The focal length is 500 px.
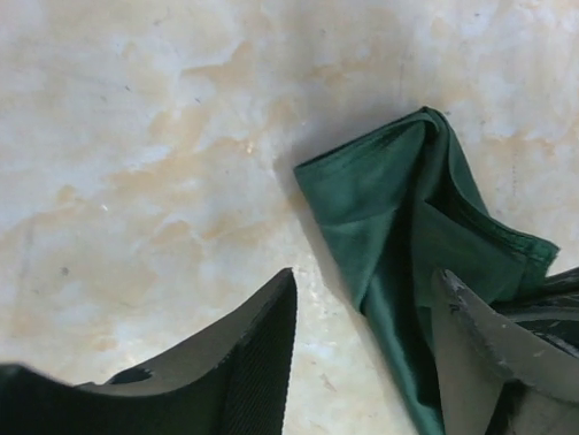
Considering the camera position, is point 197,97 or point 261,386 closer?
point 261,386

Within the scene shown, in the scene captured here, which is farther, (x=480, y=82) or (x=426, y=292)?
(x=480, y=82)

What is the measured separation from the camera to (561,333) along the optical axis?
0.487ft

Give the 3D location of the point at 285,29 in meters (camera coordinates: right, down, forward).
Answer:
(-0.001, -0.073, 0.194)

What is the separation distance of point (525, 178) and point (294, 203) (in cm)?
13.1

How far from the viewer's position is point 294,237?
0.206 metres

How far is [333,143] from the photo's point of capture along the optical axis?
0.207 meters

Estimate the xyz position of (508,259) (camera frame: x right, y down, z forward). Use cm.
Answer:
(8.0, 1.5, 17.2)

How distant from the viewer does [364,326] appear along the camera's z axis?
0.224 m

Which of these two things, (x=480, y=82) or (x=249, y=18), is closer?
(x=249, y=18)

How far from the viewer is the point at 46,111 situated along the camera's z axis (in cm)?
17.1

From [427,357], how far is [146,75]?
16.7 cm

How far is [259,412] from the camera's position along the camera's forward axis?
0.097 m

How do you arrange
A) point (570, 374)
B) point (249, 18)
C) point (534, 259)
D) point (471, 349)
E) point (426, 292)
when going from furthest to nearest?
point (426, 292) > point (249, 18) > point (534, 259) > point (471, 349) > point (570, 374)

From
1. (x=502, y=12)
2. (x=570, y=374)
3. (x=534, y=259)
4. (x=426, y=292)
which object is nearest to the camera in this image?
(x=570, y=374)

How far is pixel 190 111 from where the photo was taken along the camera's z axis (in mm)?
186

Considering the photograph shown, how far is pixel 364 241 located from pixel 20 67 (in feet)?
0.443

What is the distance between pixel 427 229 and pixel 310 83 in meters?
0.076

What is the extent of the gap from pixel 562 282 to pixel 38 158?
0.180 m

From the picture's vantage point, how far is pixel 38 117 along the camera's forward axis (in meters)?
0.170

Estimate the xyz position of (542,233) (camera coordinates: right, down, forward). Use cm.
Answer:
(14.1, 0.9, 25.9)

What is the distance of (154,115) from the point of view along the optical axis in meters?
0.182

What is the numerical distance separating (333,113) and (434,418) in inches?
6.01
